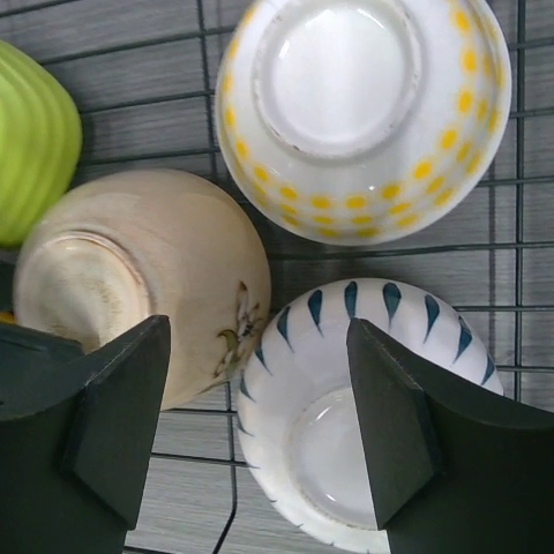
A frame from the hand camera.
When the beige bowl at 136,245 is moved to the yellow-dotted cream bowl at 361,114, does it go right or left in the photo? right
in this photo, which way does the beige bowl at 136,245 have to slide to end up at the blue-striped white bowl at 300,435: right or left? right
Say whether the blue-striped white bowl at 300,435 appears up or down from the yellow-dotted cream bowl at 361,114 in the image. down
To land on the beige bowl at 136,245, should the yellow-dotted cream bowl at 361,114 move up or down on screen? down
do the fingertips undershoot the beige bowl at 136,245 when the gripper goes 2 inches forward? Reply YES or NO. NO
